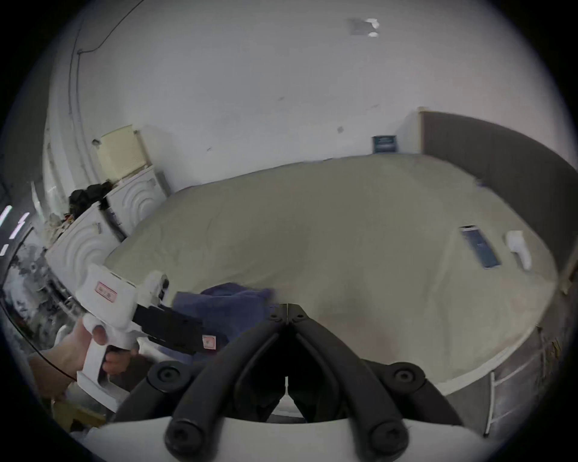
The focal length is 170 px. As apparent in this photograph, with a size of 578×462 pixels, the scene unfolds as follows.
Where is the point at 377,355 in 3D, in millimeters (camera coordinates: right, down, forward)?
(132, 186, 188)

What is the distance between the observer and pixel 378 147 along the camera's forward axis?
0.997 meters

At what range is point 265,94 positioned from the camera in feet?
2.904

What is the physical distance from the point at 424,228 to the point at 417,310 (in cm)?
23.4

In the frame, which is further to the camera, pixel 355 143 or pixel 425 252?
pixel 355 143

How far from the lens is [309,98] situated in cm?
87.7

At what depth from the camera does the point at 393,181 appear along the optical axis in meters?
0.578

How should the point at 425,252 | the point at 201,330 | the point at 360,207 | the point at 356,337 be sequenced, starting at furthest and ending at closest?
the point at 360,207 > the point at 425,252 > the point at 356,337 > the point at 201,330

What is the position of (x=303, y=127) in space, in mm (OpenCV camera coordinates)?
(94, -692, 1000)

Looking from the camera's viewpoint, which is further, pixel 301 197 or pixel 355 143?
pixel 355 143

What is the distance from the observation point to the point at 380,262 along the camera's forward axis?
0.319 m

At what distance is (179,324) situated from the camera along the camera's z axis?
0.154 meters

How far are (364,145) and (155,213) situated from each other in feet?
5.058

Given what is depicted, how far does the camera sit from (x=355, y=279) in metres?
0.305

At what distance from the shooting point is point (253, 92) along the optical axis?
2.881 ft

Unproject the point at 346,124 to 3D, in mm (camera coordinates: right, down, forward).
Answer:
(381, -708, 946)

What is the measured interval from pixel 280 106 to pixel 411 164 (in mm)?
871

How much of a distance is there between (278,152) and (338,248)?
972 millimetres

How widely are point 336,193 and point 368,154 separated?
71.6 cm

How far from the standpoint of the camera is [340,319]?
253 mm

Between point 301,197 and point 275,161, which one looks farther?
point 275,161

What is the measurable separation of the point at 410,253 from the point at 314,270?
21.8 cm

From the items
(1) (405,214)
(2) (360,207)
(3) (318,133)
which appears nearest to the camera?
(1) (405,214)
